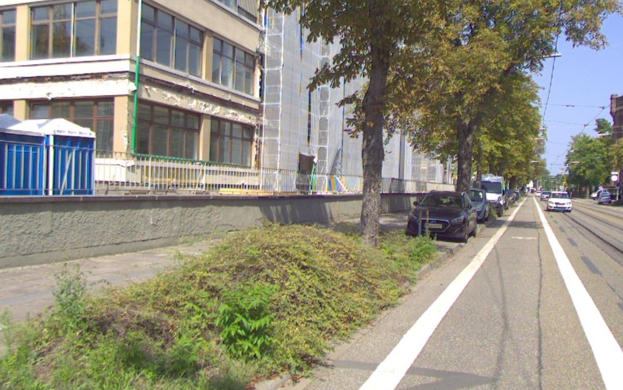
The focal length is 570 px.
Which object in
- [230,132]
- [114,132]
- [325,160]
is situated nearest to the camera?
[114,132]

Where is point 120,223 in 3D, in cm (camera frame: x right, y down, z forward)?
(-333, 48, 984)

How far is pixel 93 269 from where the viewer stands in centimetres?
793

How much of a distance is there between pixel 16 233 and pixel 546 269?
8944 mm

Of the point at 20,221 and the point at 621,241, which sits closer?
the point at 20,221

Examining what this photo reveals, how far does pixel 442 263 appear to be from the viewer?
1160 cm

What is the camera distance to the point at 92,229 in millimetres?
9216

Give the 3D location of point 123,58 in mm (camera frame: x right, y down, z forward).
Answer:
(-7795, -5459, 23317)

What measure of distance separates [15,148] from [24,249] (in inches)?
54.4

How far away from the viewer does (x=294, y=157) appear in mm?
35961

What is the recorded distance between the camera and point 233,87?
115ft

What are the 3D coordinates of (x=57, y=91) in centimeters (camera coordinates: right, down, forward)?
(-1116, -437, 2465)

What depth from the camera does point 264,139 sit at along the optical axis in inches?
1337

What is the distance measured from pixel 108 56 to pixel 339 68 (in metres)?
16.2

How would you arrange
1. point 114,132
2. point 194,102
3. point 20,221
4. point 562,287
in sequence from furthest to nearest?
point 194,102 → point 114,132 → point 562,287 → point 20,221

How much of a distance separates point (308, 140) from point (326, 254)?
31.4 m

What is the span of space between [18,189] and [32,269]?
2.20 metres

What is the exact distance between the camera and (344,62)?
33.9 ft

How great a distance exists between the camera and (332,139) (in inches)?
1567

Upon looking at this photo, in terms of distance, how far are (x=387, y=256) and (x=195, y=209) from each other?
4.73 meters

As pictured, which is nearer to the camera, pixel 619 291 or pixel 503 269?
pixel 619 291

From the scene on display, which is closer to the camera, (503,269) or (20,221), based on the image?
(20,221)

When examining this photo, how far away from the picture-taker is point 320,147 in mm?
42492
